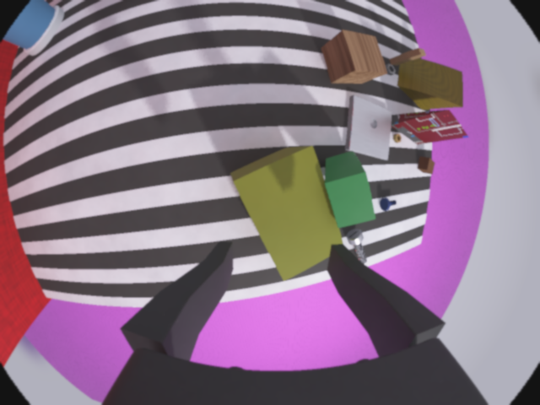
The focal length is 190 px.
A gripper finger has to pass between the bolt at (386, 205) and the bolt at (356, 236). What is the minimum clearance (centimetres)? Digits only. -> 4.9
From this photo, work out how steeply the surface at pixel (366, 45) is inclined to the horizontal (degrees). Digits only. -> 0
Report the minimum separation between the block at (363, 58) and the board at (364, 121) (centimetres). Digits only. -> 1.8
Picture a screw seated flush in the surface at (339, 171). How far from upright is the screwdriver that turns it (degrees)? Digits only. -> 90
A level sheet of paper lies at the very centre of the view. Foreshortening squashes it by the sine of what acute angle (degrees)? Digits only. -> 70
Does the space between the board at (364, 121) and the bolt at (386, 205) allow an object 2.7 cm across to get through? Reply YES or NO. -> YES
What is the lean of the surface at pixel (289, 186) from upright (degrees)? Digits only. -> 90
